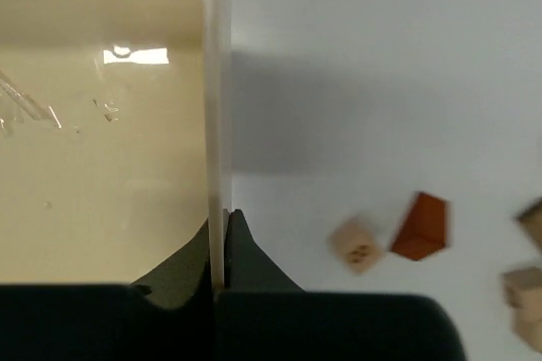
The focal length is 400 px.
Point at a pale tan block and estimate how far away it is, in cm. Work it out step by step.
Pixel: (531, 290)
Edges: (530, 267), (537, 320)
Size in pixels = √((537 − 530)² + (320 − 267)²) = 53 px
True size ≈ 4.2 cm
Depth = focal length × true size / size in pixels = 400 × 4.2 / 53 = 31.7 cm
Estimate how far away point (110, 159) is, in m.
0.161
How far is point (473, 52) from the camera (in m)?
0.301
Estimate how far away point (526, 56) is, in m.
0.301
